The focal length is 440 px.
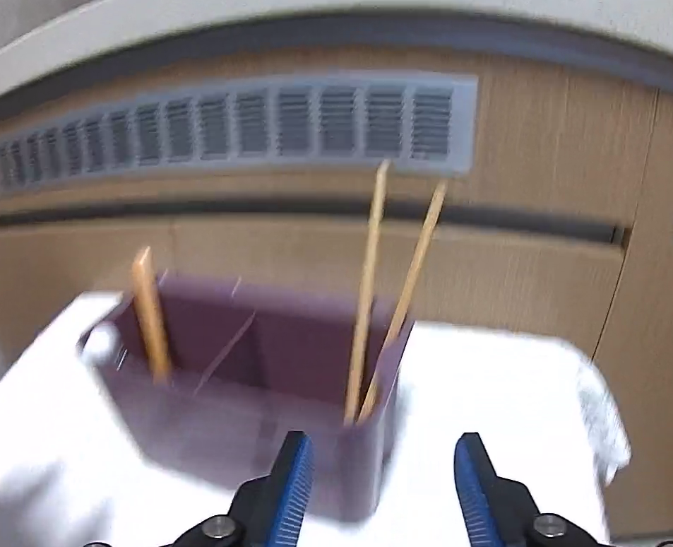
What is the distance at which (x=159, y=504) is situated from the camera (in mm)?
239

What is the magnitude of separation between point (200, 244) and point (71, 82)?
0.779 ft

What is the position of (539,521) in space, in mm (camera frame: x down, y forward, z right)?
(48, 68, 39)

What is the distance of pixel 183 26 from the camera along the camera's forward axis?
30.1 cm

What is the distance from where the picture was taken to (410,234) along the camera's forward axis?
1.218ft

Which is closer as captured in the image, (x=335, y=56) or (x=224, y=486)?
(x=224, y=486)

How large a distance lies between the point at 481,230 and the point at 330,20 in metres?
0.216

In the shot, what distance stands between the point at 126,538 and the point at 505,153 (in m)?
0.387

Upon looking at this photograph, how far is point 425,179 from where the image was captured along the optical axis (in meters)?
0.345

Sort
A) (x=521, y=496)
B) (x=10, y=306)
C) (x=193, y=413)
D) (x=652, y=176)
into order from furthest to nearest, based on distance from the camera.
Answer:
1. (x=10, y=306)
2. (x=652, y=176)
3. (x=193, y=413)
4. (x=521, y=496)

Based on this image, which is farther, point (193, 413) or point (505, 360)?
point (505, 360)

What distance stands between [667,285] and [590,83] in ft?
0.665

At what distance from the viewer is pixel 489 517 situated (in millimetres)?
75

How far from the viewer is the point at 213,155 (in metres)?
0.376

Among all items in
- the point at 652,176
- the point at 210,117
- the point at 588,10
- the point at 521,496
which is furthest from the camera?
the point at 210,117

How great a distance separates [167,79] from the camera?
35.0 cm

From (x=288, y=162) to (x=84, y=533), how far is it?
32.5 cm

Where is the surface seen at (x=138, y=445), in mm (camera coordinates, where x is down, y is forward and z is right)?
(110, 255, -137)

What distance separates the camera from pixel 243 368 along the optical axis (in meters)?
0.249

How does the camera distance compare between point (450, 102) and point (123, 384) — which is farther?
point (450, 102)

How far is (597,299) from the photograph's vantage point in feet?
1.147

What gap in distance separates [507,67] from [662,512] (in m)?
0.682

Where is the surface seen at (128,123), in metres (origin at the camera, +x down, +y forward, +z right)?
(-0.152, 0.377, -0.205)
